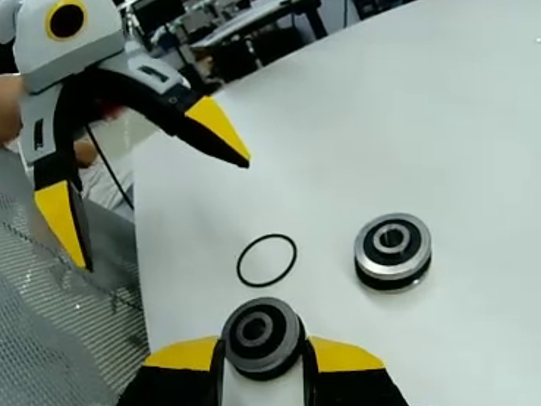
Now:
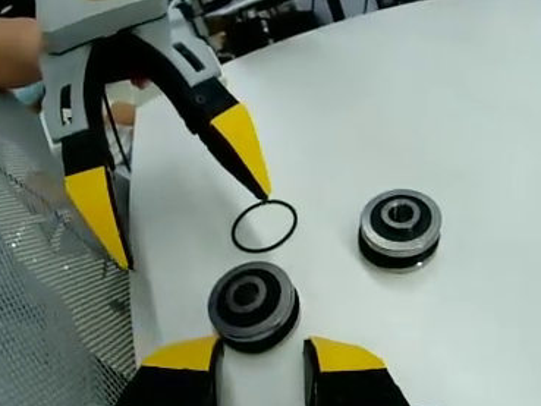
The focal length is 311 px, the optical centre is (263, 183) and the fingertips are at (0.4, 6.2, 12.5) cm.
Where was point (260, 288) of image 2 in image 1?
[267, 323]
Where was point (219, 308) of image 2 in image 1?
[230, 342]
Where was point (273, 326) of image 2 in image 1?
[281, 356]
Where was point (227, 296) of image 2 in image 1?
[238, 332]
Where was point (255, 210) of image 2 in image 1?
[257, 245]
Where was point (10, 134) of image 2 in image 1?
[9, 188]
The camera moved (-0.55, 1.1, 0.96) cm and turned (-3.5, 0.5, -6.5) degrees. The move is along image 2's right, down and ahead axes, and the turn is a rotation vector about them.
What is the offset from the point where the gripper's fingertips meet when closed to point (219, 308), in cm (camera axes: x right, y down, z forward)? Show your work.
In image 1: (230, 342)
Lens distortion: too large to triangulate
Depth by eye ~ 13.4 cm
Right of the camera ~ -2.0 cm
Down from the camera ~ 5.7 cm
Offset = (right, down, depth) - fingertips = (-2.0, 5.7, 13.4) - (0.4, 6.2, 12.5) = (-2.4, -0.5, 0.9) cm
Between the fingers? maybe
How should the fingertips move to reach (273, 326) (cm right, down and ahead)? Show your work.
In image 1: (281, 356)
Lens distortion: large, but it mostly cancels out here
Without the rotation = (281, 356) rotated by (3.5, -0.5, 6.5) degrees = (260, 333)
Parallax in x = 260 - 273 = -13 px
Pixels from centre = 260 - 263 = -3 px
Depth = (focal length * move right - pixels from centre * move ahead) / parallax = (311 * (-0.55) - (-3) * 0.96) / (-13) = (-171.05 - (-2.88)) / (-13) = -168.17 / (-13) = 12.9 cm
Right of the camera ~ 0.5 cm
Down from the camera ~ 6.4 cm
Offset = (right, down, depth) - fingertips = (0.5, 6.4, 12.9) - (0.4, 6.2, 12.5) = (0.1, 0.2, 0.4) cm
Between the fingers? yes
